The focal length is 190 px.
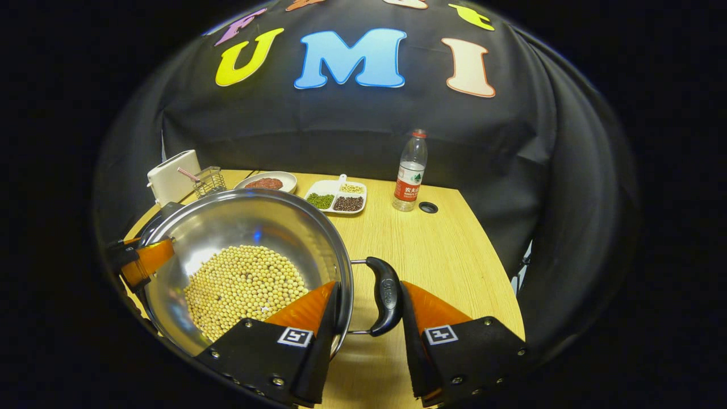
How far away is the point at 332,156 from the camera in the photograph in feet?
1.90

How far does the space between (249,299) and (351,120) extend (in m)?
0.56

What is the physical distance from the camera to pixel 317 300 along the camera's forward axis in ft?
0.34

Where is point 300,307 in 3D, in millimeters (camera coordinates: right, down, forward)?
(-40, 70, 93)

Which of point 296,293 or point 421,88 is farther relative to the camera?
point 421,88

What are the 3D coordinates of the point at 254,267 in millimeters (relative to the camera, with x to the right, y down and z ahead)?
(-139, 85, 189)

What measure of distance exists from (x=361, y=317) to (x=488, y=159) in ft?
2.04

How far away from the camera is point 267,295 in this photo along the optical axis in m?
0.16

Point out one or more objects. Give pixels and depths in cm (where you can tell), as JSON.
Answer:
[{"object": "beans", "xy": [244, 284], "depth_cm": 16.7}, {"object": "pot", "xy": [255, 221], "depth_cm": 21.9}, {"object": "water bottle", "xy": [410, 173]}, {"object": "wooden table", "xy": [443, 250], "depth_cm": 34.0}]

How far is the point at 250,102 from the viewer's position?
0.47 m

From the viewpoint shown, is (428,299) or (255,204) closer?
(428,299)

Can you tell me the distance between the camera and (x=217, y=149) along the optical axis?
58.8 cm

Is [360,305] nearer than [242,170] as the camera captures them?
Yes

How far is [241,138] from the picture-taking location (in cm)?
55.7

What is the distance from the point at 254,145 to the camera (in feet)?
1.88

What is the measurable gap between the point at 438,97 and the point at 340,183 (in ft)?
1.41

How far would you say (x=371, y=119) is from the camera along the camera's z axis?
1.610 feet

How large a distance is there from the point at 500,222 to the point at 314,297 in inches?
27.08
